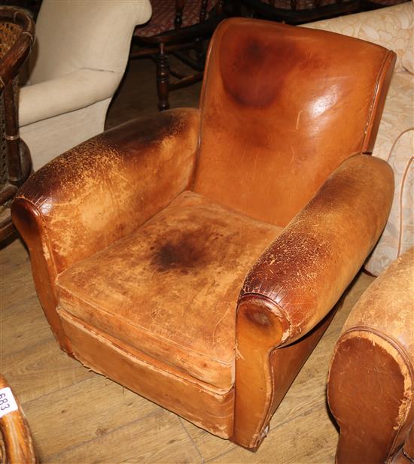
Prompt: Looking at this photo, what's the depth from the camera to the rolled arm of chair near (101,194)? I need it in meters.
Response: 1.98 m

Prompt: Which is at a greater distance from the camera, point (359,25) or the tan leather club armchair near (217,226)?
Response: Point (359,25)

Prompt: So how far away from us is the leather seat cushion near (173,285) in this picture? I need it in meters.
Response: 1.89 m

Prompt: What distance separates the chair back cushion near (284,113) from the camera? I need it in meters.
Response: 2.04 m

